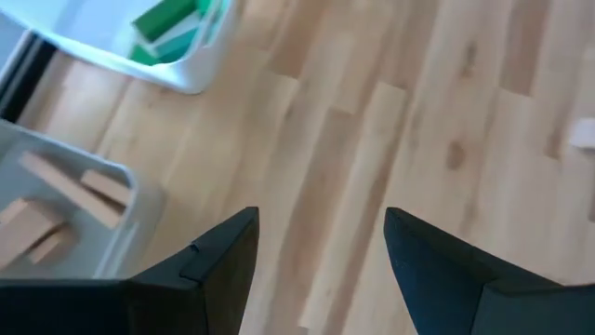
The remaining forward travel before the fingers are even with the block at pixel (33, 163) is 17.6 centimeters.
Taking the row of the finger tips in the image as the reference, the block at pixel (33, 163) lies above it.
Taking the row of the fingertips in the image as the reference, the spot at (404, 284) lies below it.
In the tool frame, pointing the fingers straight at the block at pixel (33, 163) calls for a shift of 26.8 centimeters to the left and 3.6 centimeters down.
